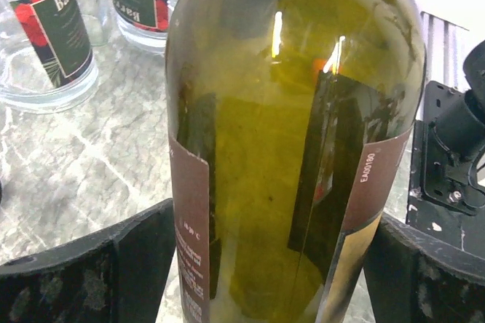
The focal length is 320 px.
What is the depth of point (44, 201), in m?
0.252
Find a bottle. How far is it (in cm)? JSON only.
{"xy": [296, 66], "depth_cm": 6.6}
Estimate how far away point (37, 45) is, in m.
0.232
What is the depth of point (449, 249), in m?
0.091
